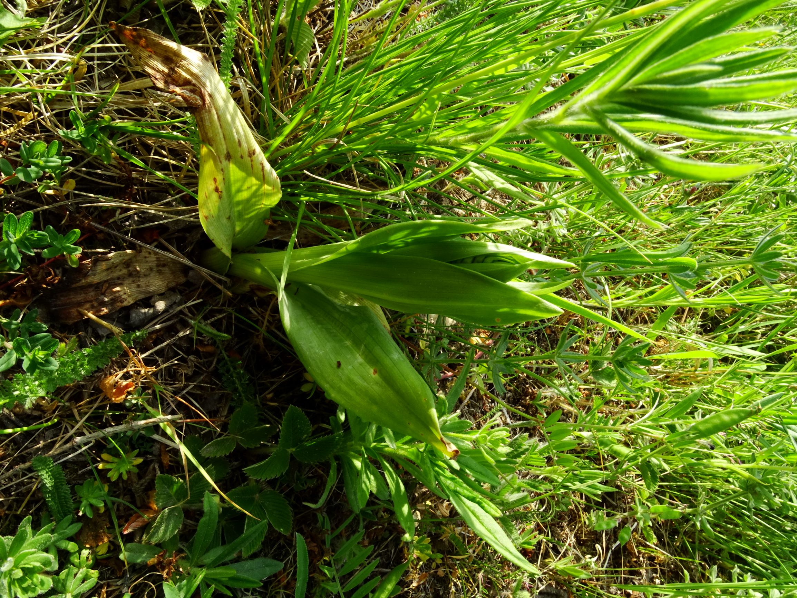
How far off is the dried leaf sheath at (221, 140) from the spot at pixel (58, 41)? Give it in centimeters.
10.8 centimeters
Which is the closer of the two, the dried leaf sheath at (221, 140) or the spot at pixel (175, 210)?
the dried leaf sheath at (221, 140)
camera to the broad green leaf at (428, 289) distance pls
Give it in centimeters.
28.8 centimeters
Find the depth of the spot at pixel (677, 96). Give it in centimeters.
20.3 centimeters
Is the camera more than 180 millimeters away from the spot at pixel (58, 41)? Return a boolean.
true
